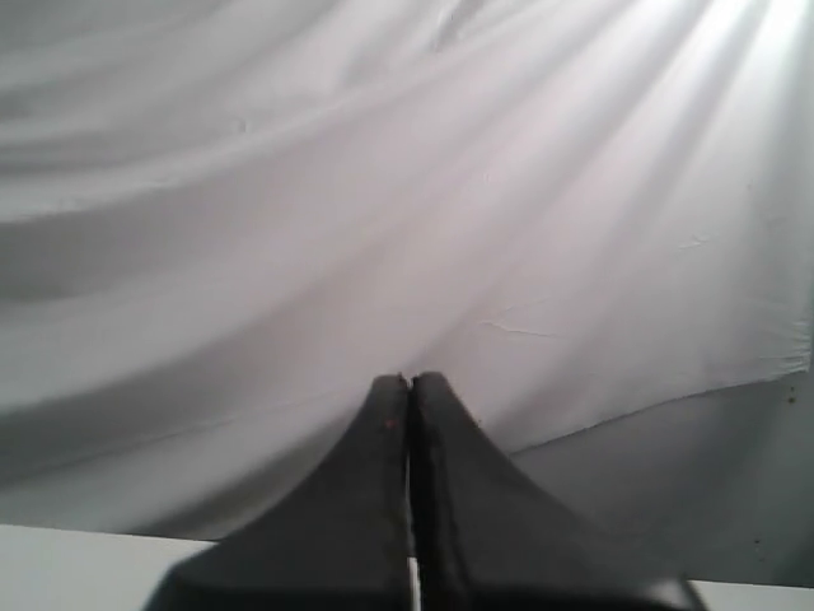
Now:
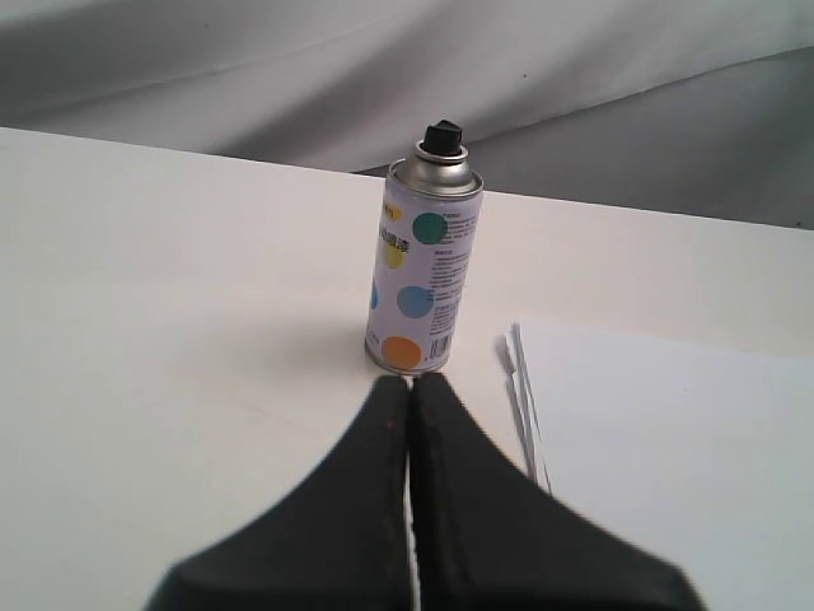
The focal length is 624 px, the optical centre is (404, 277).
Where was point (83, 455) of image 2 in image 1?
out of view
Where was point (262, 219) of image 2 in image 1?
out of view
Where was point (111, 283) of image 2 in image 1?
out of view
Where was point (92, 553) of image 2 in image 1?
out of view
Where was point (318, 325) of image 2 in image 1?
out of view
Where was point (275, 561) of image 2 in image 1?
on the gripper
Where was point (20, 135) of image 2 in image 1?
[19, 530]
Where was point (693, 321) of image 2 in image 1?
out of view
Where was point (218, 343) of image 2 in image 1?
out of view
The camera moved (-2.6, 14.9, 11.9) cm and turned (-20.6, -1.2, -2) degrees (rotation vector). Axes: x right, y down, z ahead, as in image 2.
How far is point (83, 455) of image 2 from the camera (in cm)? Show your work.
In image 1: out of view, so can't triangulate
Depth by eye ≈ 32.9 cm
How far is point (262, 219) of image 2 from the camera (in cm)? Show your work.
In image 1: out of view, so can't triangulate
Depth by eye ≈ 57.3 cm
